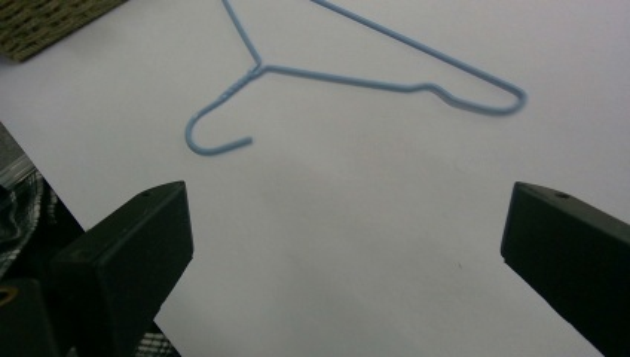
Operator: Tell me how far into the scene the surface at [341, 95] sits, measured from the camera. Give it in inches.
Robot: 10.6 in
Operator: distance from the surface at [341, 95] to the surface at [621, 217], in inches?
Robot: 8.1 in
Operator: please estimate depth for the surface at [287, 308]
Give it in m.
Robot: 0.198 m
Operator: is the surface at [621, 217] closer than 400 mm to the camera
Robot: Yes
